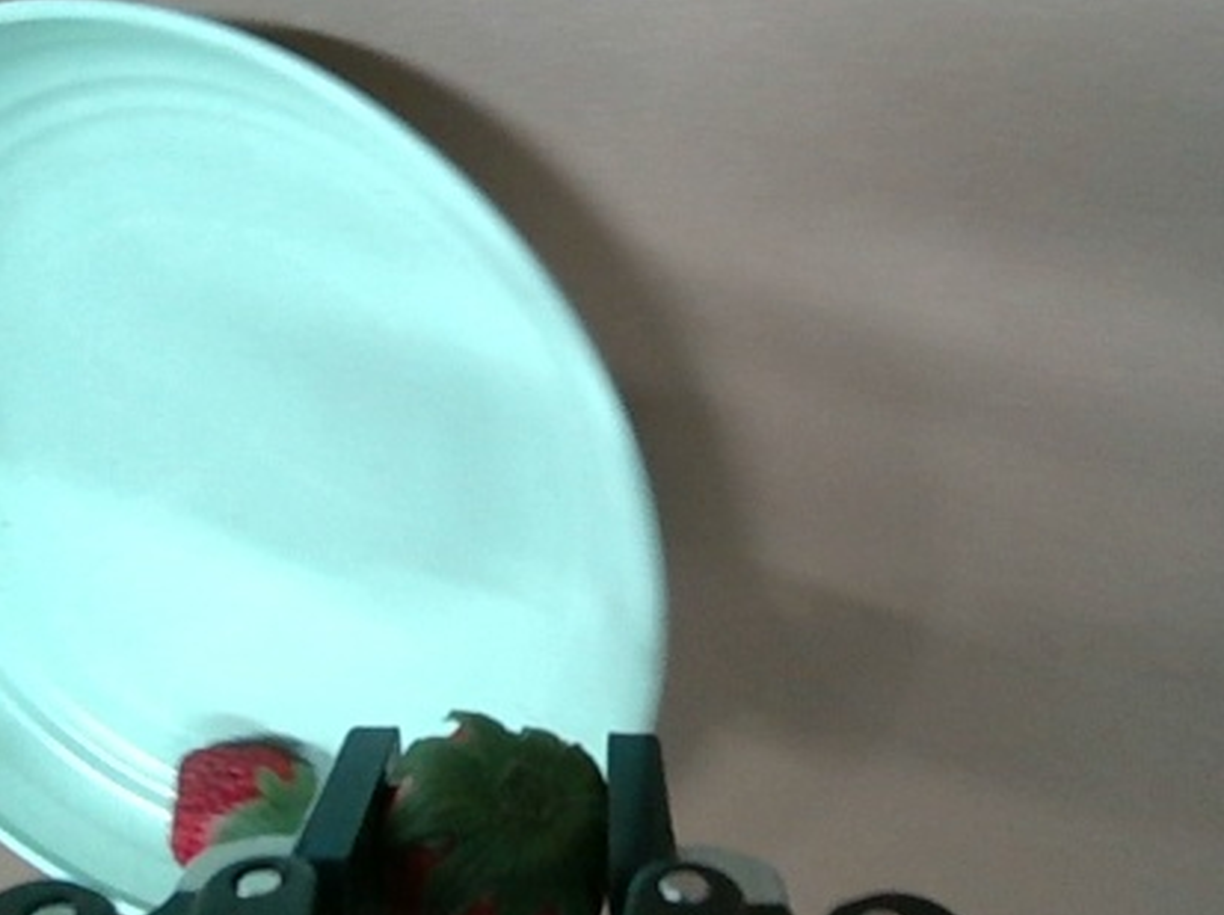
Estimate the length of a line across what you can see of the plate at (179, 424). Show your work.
Actual span ≈ 15.6 cm
Edge pixels: (33, 2), (285, 733)
Span in the image = √((285 - 33)² + (733 - 2)²) = 773 px
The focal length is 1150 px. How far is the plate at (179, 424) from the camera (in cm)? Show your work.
Distance from the camera = focal length × actual span / span in the image = 1150 × 15.6 / 773 = 23.2 cm
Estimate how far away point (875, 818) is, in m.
0.222
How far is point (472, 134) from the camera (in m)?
0.198
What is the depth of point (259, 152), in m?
0.204
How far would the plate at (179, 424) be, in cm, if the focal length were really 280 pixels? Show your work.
Distance from the camera = focal length × actual span / span in the image = 280 × 15.6 / 773 = 5.7 cm
